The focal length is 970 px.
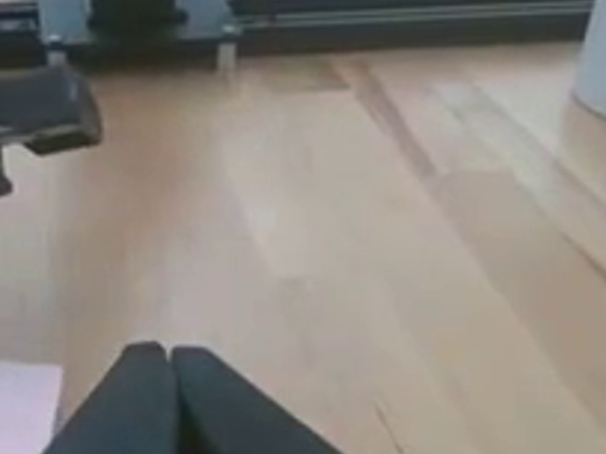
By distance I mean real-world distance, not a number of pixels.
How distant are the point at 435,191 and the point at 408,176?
1.9 cm

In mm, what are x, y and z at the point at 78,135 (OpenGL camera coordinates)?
(-79, 33, -332)

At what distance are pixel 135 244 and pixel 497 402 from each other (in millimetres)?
168

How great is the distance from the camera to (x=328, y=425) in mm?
353

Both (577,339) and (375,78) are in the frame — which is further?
(375,78)

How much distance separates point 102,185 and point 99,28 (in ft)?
0.522

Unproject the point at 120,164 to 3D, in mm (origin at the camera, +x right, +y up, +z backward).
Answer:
(-96, 33, -500)

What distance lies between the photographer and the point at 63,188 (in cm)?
47.4

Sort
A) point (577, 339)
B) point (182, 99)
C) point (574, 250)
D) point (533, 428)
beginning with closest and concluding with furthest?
1. point (533, 428)
2. point (577, 339)
3. point (574, 250)
4. point (182, 99)

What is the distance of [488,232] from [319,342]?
121 millimetres

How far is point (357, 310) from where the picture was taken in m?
0.415

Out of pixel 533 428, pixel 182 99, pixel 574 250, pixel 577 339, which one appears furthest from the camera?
pixel 182 99

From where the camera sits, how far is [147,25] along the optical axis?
1.982 ft

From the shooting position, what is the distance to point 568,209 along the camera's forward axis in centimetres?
50.1

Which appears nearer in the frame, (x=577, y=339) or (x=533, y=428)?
(x=533, y=428)

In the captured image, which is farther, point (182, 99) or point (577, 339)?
point (182, 99)

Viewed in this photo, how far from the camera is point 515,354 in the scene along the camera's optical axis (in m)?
0.401

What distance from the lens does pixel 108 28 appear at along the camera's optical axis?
598 millimetres

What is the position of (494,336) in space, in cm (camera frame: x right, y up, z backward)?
(7.3, -4.4, -40.9)

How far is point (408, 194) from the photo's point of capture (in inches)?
19.76

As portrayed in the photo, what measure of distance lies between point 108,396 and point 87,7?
56.5 centimetres

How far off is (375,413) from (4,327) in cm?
14.8

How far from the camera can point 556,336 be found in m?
0.414
